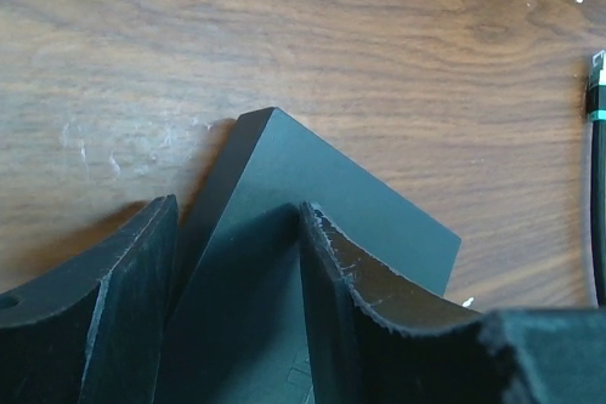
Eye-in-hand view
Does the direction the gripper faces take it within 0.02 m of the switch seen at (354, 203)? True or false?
false
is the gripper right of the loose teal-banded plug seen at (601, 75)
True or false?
false
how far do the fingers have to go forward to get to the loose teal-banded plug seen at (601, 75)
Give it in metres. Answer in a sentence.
I'd say 0.128 m.
